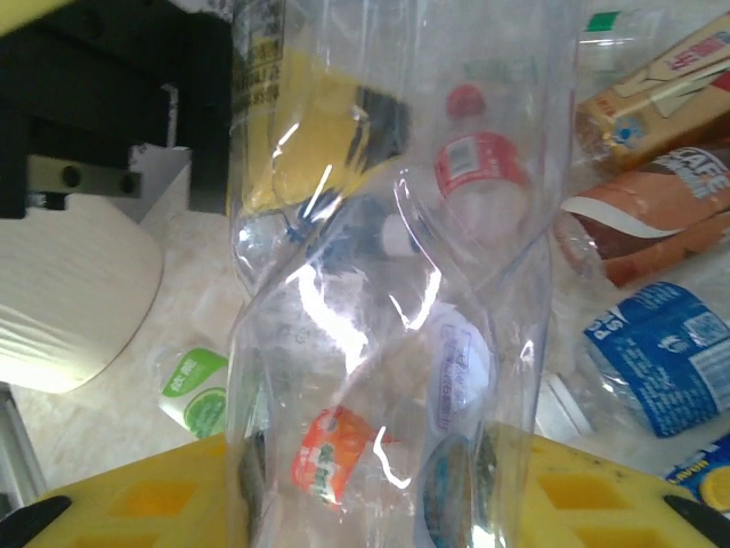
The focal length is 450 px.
Input: Estimate the camera's range to the brown coffee pack at pixel <650, 218>.
Output: 22.7 centimetres.
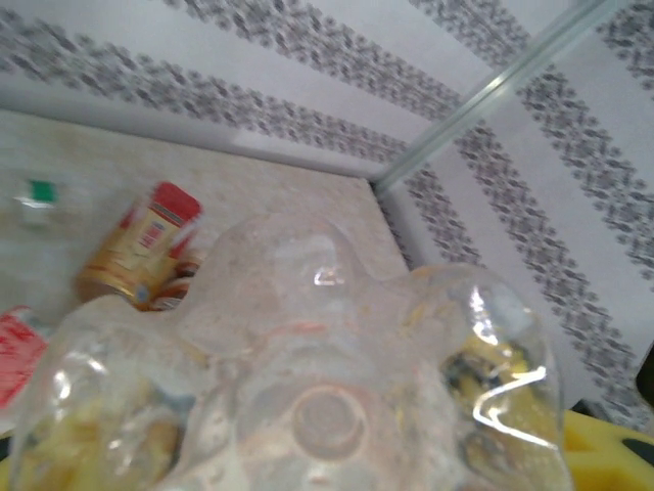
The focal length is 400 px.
Input: Estimate the camera's range to the amber bottle at pixel <143, 251>.
Output: 36.5 centimetres.
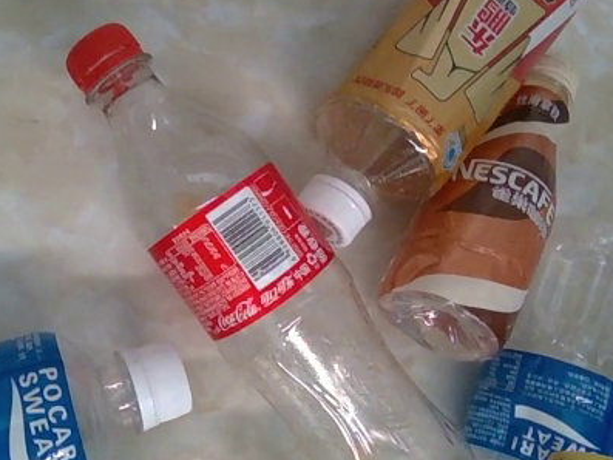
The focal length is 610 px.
Input: Estimate the camera's range to the tan carton-style bottle at pixel <459, 37>.
Output: 26.6 centimetres.
